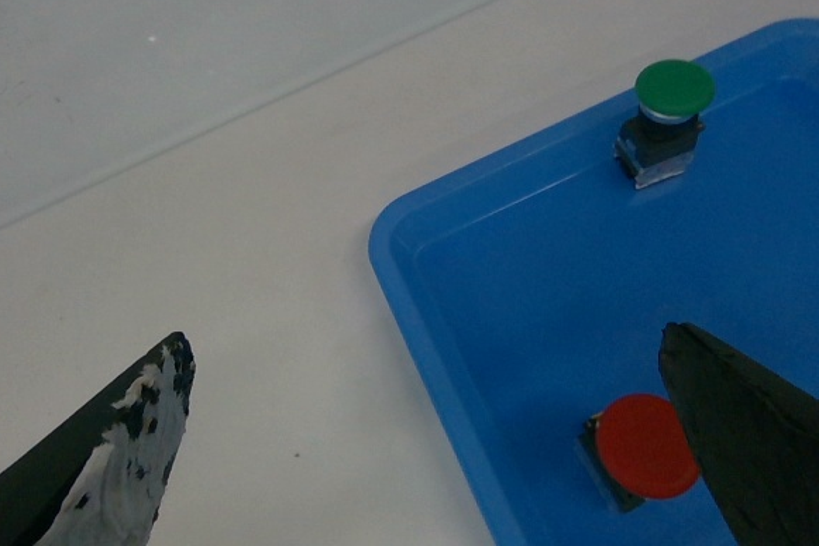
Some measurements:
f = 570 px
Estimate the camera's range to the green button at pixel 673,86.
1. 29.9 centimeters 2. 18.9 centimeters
1. 29.9 centimeters
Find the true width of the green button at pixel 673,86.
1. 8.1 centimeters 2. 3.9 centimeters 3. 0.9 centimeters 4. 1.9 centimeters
2. 3.9 centimeters
